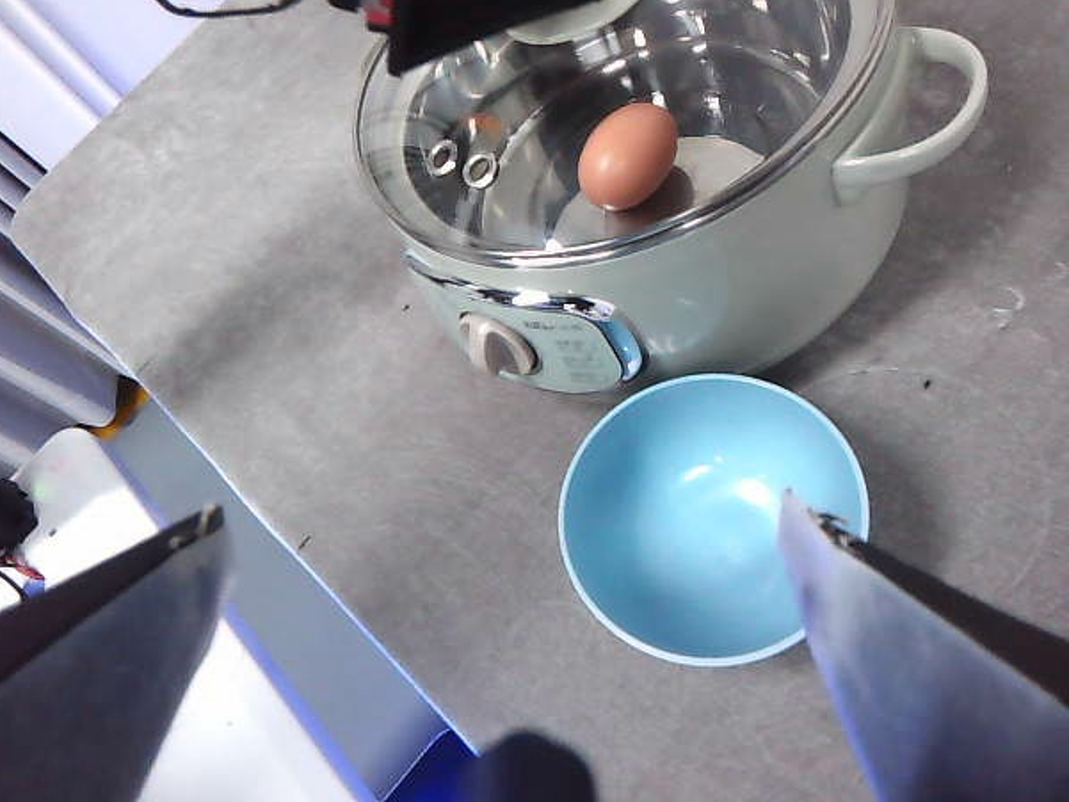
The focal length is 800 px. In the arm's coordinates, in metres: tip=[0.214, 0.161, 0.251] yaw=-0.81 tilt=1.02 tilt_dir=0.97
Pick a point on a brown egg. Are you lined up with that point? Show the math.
Brown egg: at (632, 144)
Where the gripper would land, going straight down: (707, 771)
Offset right in the image ≈ 0.013 m, after correcting for the viewing angle (in raw pixels, the point is left of the landing spot)
Offset up in the image ≈ 0.257 m
Image right, in the arm's axes = (cos(yaw), sin(yaw)) = (cos(-0.81), sin(-0.81)) = (0.689, -0.724)
Image up, in the arm's axes = (-sin(yaw), cos(yaw)) = (0.724, 0.689)
Move = offset right × image right + offset up × image up = 0.013 × (0.689, -0.724) + 0.257 × (0.724, 0.689) = (0.195, 0.168) m
New position = tip + move = (0.214, 0.161) + (0.195, 0.168) = (0.409, 0.329) m
Length of the move = √(0.195² + 0.168²) = 0.257 m
Lined up (within 0.02 m)? 0.257 ≥ 0.02, so no
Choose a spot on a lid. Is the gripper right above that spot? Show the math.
Lid: at (755, 41)
Where the gripper would land, going straight down: (707, 771)
Offset right in the image ≈ 0.078 m
Offset up in the image ≈ 0.307 m
Image right, in the arm's axes = (cos(yaw), sin(yaw)) = (cos(-0.81), sin(-0.81)) = (0.689, -0.724)
Image up, in the arm's axes = (-sin(yaw), cos(yaw)) = (0.724, 0.689)
Move = offset right × image right + offset up × image up = 0.078 × (0.689, -0.724) + 0.307 × (0.724, 0.689) = (0.276, 0.155) m
New position = tip + move = (0.214, 0.161) + (0.276, 0.155) = (0.490, 0.316) m
Length of the move = √(0.276² + 0.155²) = 0.317 m
Lined up (within 0.02 m)? 0.317 ≥ 0.02, so no
